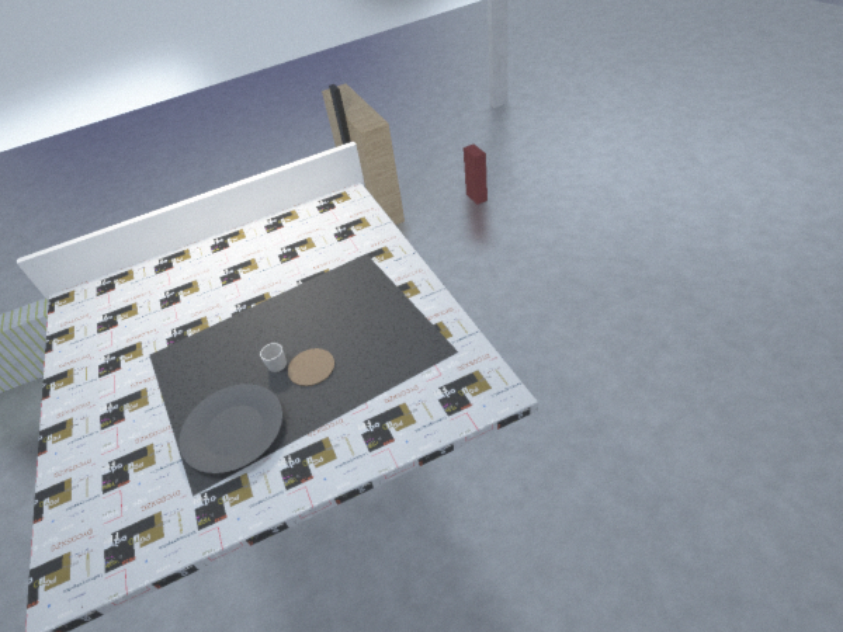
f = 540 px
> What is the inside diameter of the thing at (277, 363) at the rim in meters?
Roughly 0.042m
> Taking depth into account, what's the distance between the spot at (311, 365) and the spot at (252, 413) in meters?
Roughly 0.150m
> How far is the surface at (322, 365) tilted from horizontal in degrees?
Roughly 0 deg
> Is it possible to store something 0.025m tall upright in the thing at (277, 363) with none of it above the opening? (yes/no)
Yes
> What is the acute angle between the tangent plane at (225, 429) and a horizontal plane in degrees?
Roughly 0 deg
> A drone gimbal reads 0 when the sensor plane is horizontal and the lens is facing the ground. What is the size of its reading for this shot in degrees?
Roughly 46 deg
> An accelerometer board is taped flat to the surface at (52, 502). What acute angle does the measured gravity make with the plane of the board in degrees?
Roughly 90 deg
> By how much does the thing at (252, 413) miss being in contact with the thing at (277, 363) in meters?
Roughly 0.048m
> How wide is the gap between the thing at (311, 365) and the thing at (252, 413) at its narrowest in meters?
Roughly 0.049m
